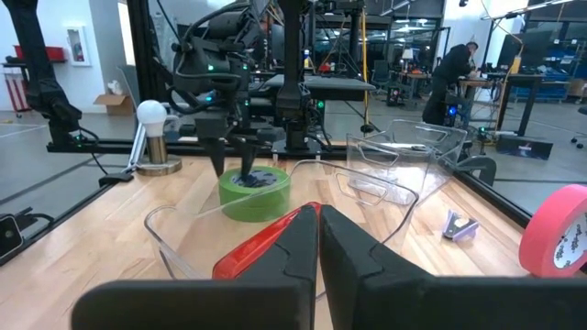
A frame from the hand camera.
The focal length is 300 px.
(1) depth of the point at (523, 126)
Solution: 393cm
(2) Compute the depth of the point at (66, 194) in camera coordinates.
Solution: 239cm
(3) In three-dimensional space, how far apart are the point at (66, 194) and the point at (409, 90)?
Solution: 518cm
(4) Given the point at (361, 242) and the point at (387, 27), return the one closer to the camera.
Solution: the point at (361, 242)
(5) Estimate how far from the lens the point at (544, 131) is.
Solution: 486cm
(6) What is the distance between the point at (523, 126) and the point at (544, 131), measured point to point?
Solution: 142cm
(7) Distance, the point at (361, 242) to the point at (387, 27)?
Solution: 585cm
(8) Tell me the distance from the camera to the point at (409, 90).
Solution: 533cm
